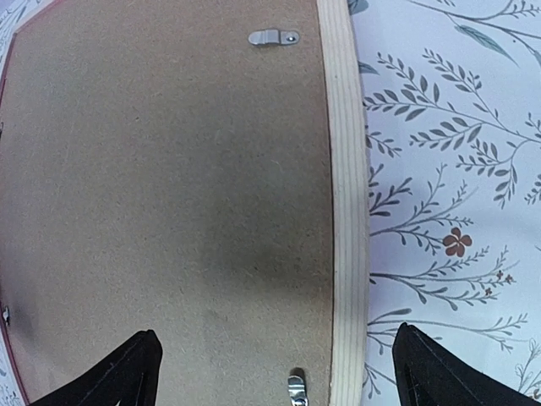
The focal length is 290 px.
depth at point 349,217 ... 11 cm
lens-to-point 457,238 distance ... 12 cm
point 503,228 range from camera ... 11 cm
